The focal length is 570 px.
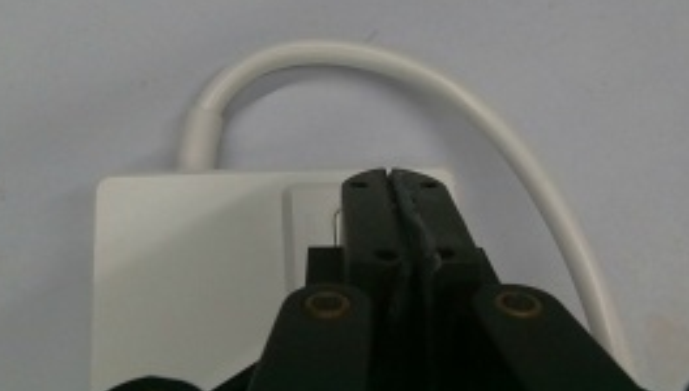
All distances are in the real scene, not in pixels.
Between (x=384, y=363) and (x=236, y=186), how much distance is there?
0.066 m

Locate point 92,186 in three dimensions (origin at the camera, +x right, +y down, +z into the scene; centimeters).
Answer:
(-6.8, -0.2, 15.2)

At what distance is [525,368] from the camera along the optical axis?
0.208 ft

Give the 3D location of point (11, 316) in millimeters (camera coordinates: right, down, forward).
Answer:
(-84, 31, 141)

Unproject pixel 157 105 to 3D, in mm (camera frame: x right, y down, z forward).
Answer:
(-53, -25, 160)

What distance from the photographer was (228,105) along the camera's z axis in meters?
0.162

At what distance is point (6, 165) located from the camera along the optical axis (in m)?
0.150

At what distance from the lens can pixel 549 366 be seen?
6.4cm

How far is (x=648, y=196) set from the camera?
6.80 inches

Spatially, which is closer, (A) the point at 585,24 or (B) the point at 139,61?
(B) the point at 139,61

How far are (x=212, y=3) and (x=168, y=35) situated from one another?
0.65 inches

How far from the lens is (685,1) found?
194mm

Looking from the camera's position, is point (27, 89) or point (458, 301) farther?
point (27, 89)

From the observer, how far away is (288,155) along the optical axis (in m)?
0.161

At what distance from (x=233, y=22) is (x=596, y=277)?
12.2cm

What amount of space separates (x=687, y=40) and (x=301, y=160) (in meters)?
0.138

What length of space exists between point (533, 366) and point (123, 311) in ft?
0.298

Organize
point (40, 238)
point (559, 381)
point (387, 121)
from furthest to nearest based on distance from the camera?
point (387, 121) > point (40, 238) > point (559, 381)

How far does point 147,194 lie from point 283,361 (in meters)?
0.078

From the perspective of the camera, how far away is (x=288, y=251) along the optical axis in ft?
0.423

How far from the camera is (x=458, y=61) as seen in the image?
176mm

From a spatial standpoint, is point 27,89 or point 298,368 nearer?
point 298,368

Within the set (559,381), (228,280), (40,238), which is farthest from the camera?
(40,238)
